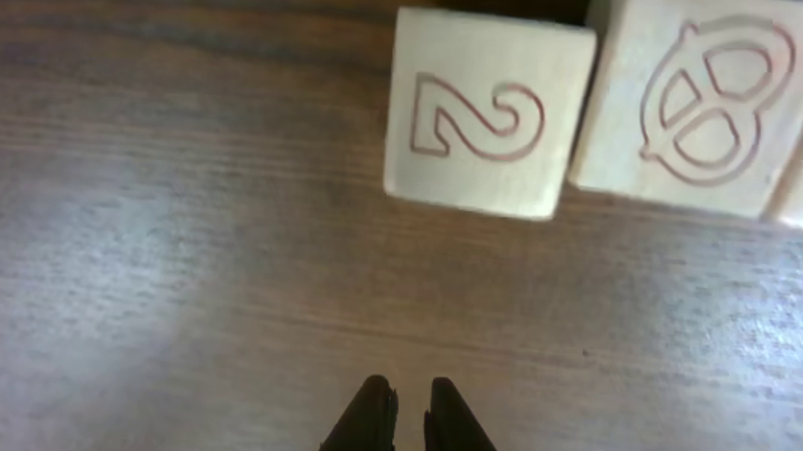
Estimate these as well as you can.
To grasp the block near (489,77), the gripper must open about 2.9 centimeters.
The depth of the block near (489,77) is 7.4 centimeters.
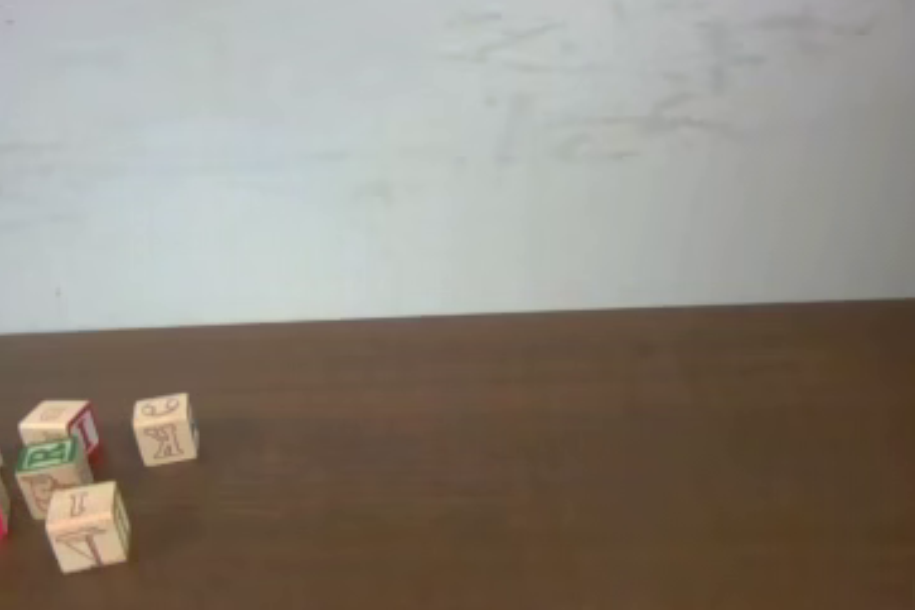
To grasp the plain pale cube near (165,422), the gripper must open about 3.5 centimeters.
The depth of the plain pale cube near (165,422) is 45.9 centimeters.
